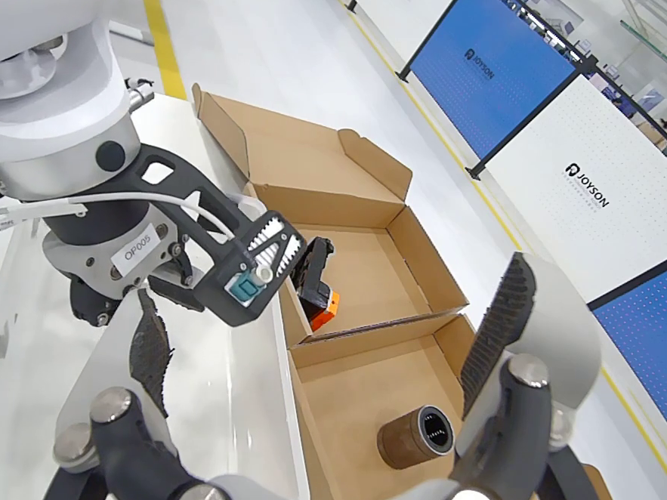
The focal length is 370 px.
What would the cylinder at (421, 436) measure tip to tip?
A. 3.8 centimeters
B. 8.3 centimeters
B
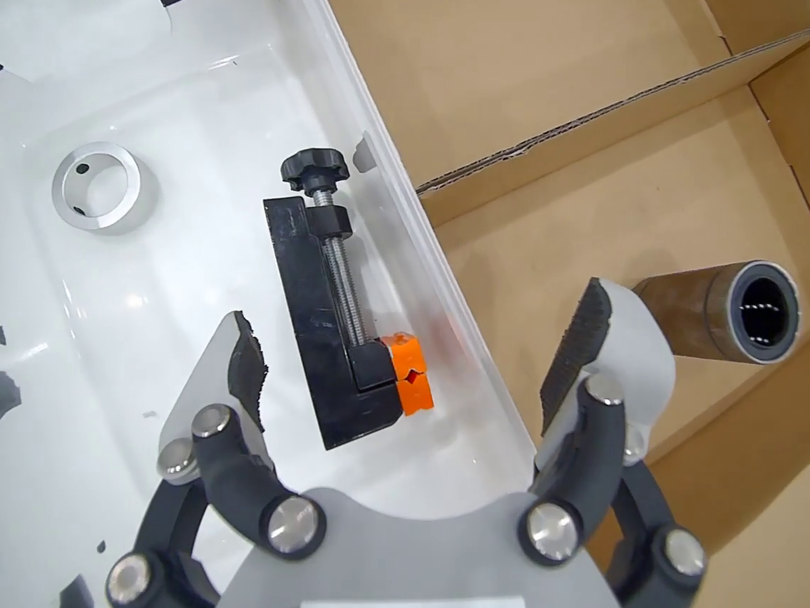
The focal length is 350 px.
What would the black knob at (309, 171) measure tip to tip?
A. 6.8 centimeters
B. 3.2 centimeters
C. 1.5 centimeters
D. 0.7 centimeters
B
